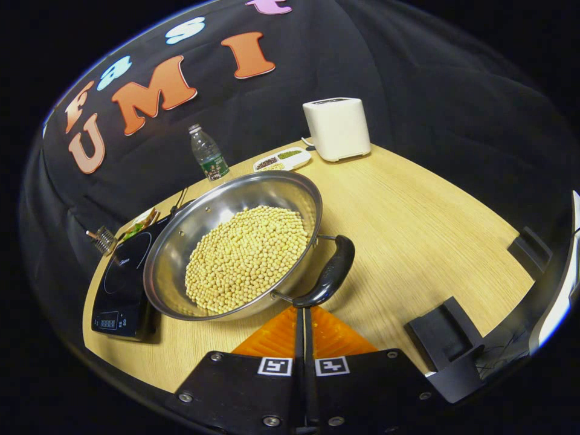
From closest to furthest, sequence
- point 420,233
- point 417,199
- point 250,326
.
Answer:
point 250,326
point 420,233
point 417,199

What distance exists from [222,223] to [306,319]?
24.1 centimetres

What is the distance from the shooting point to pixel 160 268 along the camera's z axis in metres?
0.215

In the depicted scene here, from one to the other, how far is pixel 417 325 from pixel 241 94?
79.3 centimetres

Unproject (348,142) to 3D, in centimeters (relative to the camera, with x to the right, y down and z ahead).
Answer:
(11.7, -17.6, 35.5)

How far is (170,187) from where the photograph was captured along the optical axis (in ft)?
2.187

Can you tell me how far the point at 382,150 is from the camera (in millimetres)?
389

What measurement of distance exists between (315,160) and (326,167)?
0.065 meters

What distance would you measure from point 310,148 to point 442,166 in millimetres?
508

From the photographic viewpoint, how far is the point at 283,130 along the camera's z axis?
0.662 metres

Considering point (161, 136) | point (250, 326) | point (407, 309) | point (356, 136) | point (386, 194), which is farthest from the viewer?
point (161, 136)

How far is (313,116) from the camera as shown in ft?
1.102

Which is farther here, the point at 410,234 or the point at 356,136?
the point at 356,136

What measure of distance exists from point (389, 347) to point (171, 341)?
9.54 inches

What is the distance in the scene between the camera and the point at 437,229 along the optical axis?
18.0 centimetres

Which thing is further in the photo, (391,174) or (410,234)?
(391,174)

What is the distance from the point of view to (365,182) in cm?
30.9

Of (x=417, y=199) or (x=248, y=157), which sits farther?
(x=248, y=157)

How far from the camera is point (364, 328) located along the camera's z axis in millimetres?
129

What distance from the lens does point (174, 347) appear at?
14.9 cm

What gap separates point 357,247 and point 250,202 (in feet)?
0.607

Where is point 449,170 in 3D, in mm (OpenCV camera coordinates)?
(579, -206, 508)

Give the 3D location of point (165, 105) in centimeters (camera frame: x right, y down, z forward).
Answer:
(-45.3, -45.7, 46.6)
